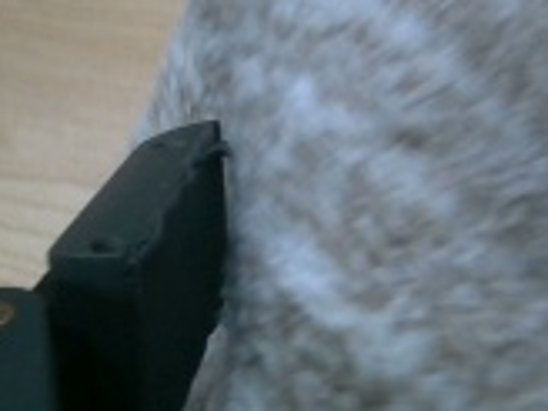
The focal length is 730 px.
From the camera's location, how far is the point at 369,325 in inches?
2.88

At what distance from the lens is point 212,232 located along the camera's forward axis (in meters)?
0.09

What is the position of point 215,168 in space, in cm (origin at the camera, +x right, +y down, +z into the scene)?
(-0.7, -0.5, 9.2)

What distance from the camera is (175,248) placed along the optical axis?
0.08 metres

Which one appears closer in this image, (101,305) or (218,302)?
(101,305)

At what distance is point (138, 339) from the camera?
7.2 centimetres

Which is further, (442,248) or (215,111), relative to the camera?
(215,111)

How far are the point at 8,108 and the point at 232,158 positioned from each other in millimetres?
126

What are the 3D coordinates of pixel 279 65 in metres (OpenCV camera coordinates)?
(0.001, -0.017, 0.089)

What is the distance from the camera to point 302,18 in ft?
0.29

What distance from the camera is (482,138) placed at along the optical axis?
0.08m

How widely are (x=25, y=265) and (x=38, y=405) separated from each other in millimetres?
125

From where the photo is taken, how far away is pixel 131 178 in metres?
0.09

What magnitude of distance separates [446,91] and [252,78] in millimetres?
26

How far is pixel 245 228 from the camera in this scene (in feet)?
0.29

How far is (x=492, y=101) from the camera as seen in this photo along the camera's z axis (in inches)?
3.09

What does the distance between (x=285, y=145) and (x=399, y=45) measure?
18mm

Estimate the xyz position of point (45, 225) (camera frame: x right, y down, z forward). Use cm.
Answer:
(-5.3, 0.4, 18.2)
